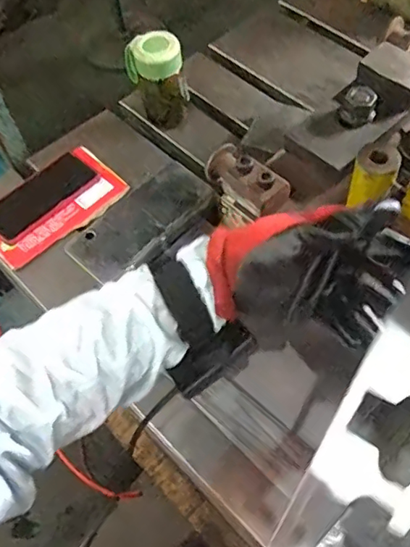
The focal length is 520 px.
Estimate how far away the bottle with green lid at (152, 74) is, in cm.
78.6
